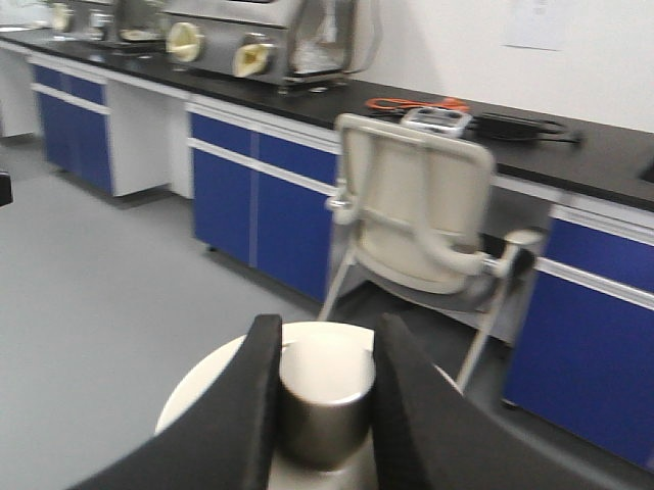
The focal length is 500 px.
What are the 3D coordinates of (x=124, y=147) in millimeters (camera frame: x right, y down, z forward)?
(-1011, -409, 2575)

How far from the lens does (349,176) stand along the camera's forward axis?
136.6cm

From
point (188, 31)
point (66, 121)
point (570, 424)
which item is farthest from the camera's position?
point (66, 121)

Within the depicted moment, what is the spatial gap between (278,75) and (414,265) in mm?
963

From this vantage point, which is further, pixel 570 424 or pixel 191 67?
pixel 191 67

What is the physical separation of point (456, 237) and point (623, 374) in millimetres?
534

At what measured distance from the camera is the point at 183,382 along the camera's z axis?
0.540 feet

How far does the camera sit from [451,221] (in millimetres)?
1189

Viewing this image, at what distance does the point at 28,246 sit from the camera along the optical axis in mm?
2292

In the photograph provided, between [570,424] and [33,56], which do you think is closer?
[570,424]

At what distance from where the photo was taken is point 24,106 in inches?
135.92

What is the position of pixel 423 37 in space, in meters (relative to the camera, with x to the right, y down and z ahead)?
(0.395, -0.764, 2.031)

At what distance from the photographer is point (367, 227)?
1.40 metres

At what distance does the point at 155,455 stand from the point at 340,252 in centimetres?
171.6

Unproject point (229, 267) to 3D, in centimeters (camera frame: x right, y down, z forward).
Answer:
(-41.3, 17.3, 220.2)

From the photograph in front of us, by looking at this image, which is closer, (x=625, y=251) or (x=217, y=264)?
(x=625, y=251)

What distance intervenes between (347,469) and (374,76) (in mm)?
2251

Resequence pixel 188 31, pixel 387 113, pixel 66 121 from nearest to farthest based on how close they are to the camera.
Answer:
pixel 387 113, pixel 188 31, pixel 66 121

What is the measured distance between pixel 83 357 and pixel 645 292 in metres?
1.60

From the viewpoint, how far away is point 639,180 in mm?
1197

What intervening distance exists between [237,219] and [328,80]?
2.250 ft

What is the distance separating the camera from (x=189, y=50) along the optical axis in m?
2.10

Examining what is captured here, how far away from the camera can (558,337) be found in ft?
4.33
